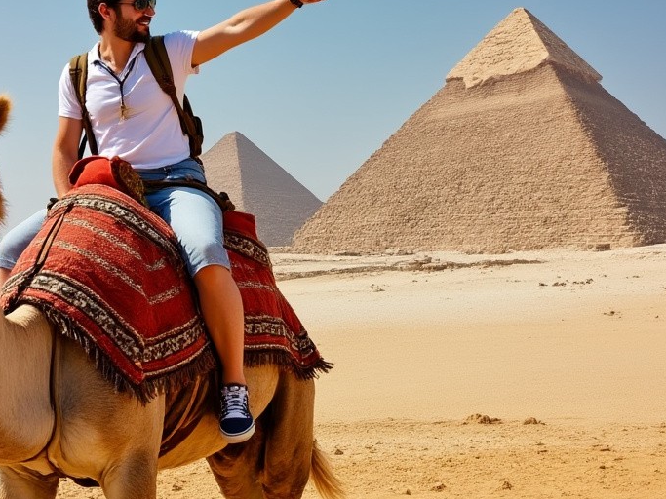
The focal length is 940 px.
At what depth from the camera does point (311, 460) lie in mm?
3823

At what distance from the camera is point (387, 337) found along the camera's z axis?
1520 centimetres

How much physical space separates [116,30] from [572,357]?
10388 millimetres

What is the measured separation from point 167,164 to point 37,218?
17.9 inches

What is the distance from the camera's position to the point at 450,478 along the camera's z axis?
6074 millimetres

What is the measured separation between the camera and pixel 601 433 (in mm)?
7732

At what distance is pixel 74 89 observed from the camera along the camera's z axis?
310cm

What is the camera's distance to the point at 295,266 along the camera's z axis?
41.8 metres

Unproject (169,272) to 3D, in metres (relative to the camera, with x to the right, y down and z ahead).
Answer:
(-0.48, 0.07, 2.72)

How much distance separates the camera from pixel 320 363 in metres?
3.63

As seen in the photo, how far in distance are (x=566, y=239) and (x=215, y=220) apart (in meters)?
80.5

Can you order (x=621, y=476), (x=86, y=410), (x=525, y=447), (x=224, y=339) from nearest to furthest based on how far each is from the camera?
(x=86, y=410), (x=224, y=339), (x=621, y=476), (x=525, y=447)

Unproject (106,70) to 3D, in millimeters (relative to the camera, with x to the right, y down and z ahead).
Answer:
(-742, -587, 3027)

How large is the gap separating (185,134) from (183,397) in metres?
0.92

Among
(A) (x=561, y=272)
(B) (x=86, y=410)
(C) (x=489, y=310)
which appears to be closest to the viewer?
(B) (x=86, y=410)

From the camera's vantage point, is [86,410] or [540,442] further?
[540,442]

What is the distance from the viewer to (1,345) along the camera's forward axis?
2210 mm

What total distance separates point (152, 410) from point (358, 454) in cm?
467

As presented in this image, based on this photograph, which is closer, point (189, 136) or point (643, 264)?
point (189, 136)

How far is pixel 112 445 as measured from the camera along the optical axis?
238cm

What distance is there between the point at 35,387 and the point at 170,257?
1.94ft

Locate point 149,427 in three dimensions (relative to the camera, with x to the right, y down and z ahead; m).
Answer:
(-0.48, 0.47, 2.47)

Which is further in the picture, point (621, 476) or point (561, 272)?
point (561, 272)
